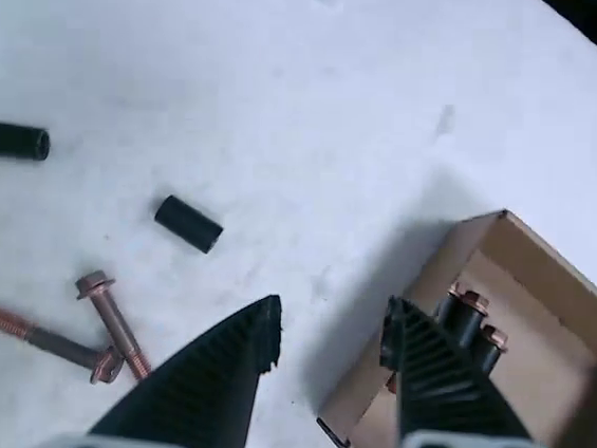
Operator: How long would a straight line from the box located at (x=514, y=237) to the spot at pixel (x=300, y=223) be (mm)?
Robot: about 113 millimeters
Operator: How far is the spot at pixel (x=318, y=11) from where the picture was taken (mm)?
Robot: about 281 millimeters
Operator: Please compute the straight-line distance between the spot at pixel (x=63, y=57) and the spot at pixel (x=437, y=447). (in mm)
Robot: about 259 millimeters
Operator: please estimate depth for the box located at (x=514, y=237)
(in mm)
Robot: about 244 millimeters
